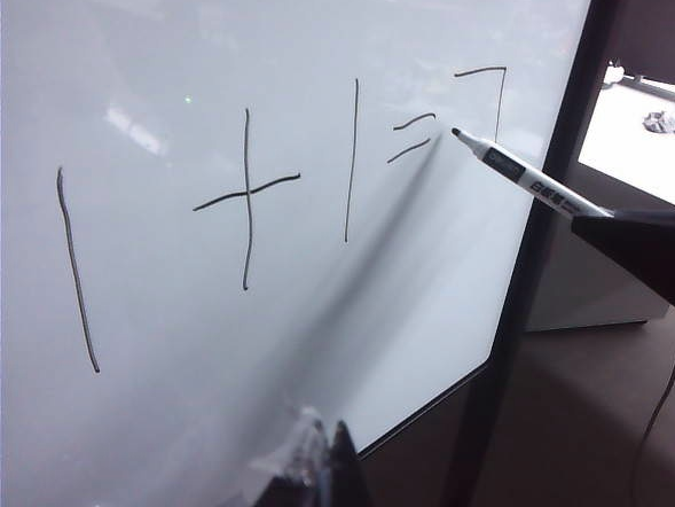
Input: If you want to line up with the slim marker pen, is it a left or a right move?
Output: right
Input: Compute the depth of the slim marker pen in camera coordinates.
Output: approx. 0.334 m
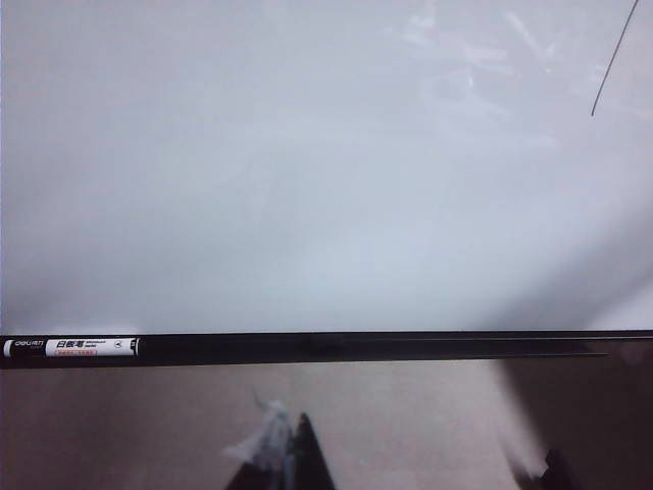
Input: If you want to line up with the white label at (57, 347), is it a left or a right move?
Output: left
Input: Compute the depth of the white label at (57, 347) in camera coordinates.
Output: approx. 0.403 m
